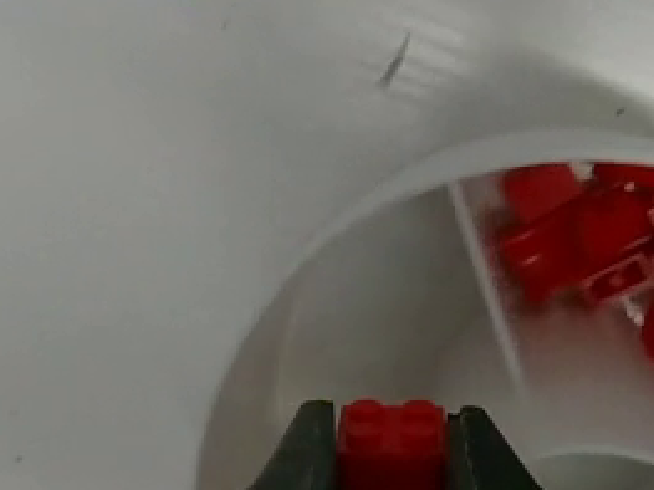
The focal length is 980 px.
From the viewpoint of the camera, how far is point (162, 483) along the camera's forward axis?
0.967 feet

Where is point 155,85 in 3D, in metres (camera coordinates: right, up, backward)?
(-0.046, 0.043, -0.270)

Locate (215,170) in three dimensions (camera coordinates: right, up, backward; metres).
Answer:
(-0.030, 0.020, -0.272)

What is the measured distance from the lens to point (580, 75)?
0.25 meters

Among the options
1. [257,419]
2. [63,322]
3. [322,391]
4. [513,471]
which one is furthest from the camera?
[63,322]

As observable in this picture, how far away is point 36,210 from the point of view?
11.15 inches

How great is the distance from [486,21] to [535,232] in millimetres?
69

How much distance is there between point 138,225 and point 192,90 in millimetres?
41

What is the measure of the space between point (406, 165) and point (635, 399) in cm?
11.0

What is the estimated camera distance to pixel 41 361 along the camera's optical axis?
29.3 centimetres

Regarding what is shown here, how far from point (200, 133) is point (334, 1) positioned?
5.1 centimetres

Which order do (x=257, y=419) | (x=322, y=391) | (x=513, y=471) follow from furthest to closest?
1. (x=322, y=391)
2. (x=257, y=419)
3. (x=513, y=471)

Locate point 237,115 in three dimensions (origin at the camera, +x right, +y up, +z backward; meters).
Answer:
(-0.024, 0.035, -0.268)

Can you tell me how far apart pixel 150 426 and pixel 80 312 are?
0.04 metres

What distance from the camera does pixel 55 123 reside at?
0.28 m

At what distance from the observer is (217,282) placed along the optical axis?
0.28m

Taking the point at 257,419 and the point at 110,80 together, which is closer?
the point at 257,419

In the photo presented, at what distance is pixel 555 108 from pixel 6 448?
0.623 ft

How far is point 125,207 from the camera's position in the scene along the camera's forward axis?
27.9 cm

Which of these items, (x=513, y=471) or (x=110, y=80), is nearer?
(x=513, y=471)

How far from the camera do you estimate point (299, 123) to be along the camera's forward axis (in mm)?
266

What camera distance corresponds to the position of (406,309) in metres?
0.26
